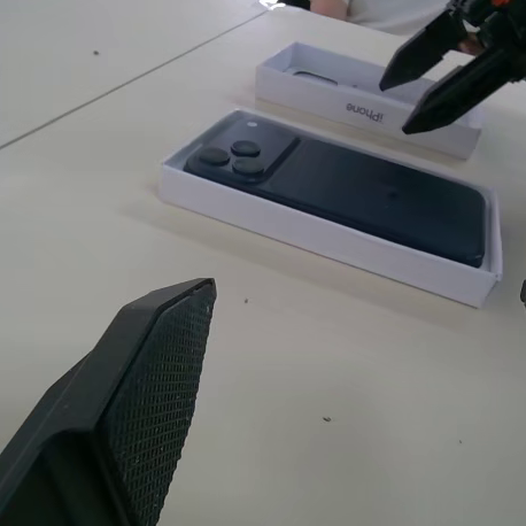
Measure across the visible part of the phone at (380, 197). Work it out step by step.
Real span ≈ 16.1 cm
Edges: (199, 137), (484, 232)
Span in the image = √((484 - 199)² + (232 - 137)²) = 300 px
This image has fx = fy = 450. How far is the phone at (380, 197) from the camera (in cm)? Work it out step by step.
Depth = focal length · real span / span in the image = 450 · 16.1 / 300 = 24.2 cm
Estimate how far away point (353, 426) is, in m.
0.152
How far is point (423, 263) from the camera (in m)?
0.209
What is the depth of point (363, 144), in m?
0.350
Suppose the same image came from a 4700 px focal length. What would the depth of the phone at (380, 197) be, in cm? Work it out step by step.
Depth = focal length · real span / span in the image = 4700 · 16.1 / 300 = 252.2 cm
